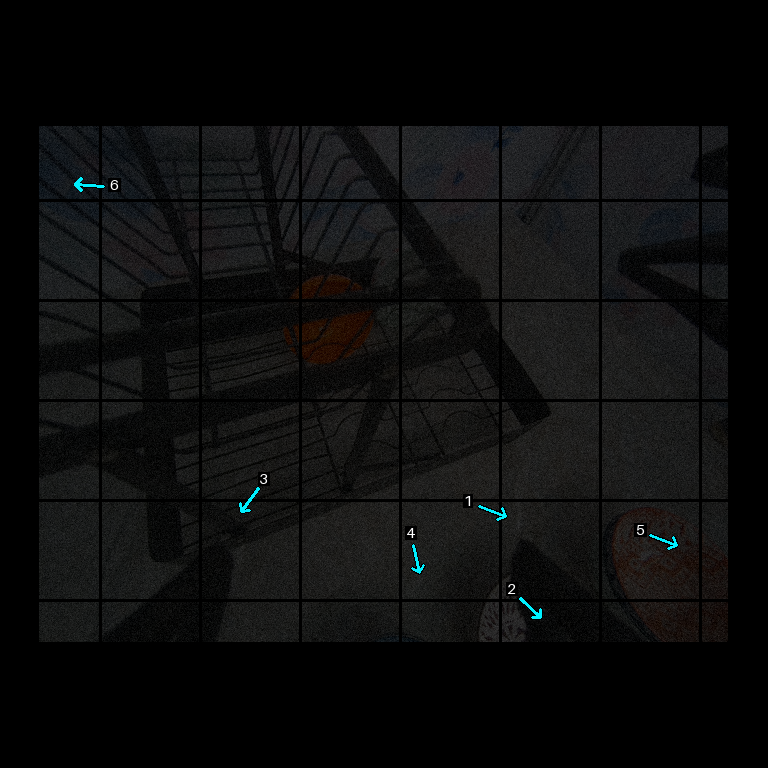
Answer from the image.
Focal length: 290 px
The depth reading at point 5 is 31.1 centimetres.
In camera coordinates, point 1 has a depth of 34.7 centimetres.
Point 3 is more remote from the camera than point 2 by 20.9 centimetres.
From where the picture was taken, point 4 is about 29.9 centimetres away.
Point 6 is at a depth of 31.0 centimetres.
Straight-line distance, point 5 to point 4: 27.1 centimetres.
